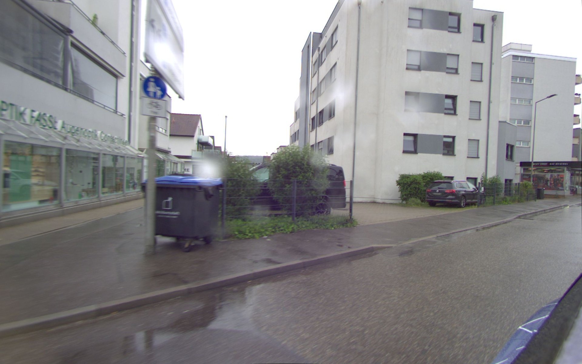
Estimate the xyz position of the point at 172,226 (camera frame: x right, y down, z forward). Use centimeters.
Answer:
(-207, 83, 543)

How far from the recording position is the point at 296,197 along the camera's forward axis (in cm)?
893

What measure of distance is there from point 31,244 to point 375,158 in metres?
19.9

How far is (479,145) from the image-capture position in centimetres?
2307

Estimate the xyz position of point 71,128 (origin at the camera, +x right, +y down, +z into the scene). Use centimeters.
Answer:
(-757, -169, 1055)

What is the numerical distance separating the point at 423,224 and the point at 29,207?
1175 centimetres

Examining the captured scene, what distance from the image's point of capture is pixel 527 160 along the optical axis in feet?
134

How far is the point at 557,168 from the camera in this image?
36.9 metres

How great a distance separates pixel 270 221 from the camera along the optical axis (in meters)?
7.45

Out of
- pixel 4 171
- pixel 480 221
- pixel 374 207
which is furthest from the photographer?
pixel 374 207

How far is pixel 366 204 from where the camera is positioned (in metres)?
18.7

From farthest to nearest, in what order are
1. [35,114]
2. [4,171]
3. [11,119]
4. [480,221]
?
[480,221] > [35,114] > [11,119] > [4,171]

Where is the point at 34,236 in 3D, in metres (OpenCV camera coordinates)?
(-5.61, 1.24, 6.67)

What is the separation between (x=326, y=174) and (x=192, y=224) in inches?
182

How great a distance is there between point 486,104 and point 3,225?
2785 centimetres

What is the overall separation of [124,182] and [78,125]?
3235 millimetres

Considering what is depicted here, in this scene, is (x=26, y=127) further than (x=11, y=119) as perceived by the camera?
Yes

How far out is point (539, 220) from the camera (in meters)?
12.0

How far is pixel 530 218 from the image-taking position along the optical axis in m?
12.7

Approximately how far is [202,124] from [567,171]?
149 ft

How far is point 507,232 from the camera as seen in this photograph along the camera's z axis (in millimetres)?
9040

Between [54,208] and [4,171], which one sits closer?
[4,171]

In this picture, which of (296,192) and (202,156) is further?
(202,156)
